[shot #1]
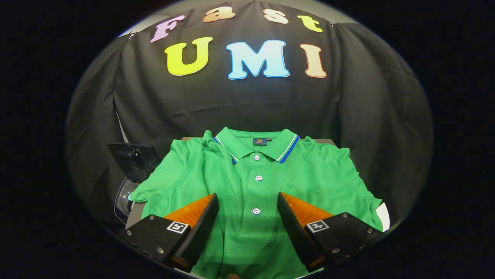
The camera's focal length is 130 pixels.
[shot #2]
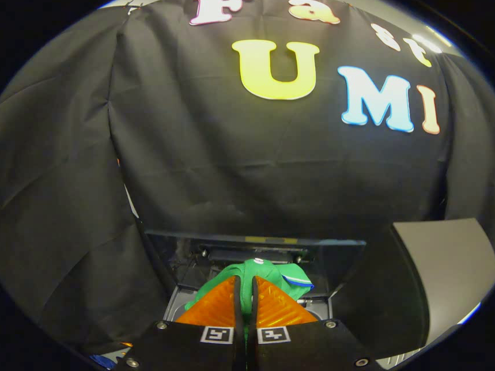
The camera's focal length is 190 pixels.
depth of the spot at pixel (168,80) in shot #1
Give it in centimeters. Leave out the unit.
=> 56
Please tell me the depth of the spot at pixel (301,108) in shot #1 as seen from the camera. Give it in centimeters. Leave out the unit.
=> 72
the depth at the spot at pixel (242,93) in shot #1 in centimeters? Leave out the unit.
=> 67
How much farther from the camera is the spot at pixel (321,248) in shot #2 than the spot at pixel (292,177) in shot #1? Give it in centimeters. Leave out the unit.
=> 7
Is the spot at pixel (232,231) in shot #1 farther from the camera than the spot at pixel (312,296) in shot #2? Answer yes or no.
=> no
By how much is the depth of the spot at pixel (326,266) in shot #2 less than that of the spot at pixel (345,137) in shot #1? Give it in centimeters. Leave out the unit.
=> 41
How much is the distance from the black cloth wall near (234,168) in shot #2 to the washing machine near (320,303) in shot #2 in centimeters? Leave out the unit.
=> 57
